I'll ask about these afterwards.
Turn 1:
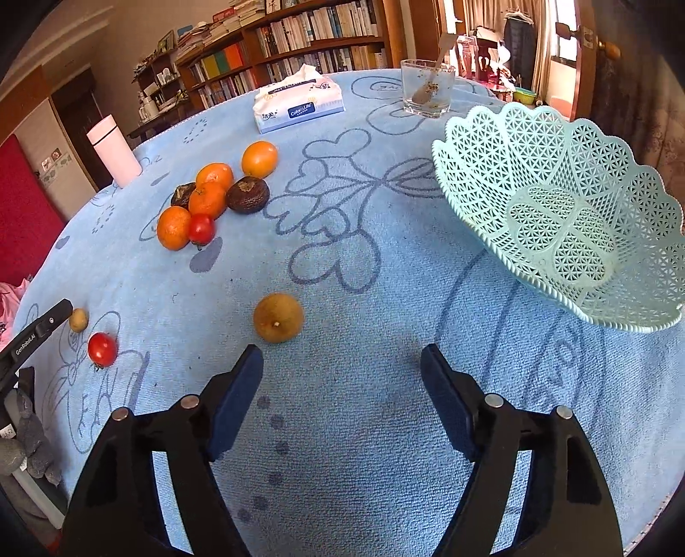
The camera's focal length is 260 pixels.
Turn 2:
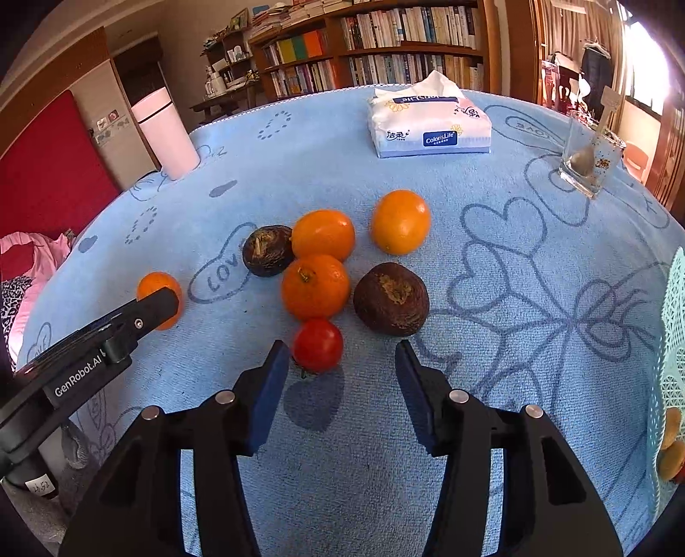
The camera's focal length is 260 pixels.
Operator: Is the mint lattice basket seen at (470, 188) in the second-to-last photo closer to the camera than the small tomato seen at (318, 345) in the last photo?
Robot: no
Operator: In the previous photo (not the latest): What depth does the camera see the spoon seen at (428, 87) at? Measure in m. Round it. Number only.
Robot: 0.25
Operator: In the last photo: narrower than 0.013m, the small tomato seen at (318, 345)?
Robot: no
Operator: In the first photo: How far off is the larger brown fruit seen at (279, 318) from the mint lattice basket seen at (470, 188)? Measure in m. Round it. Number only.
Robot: 0.15
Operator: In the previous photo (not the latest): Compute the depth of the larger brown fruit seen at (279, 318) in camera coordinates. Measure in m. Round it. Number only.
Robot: 0.13
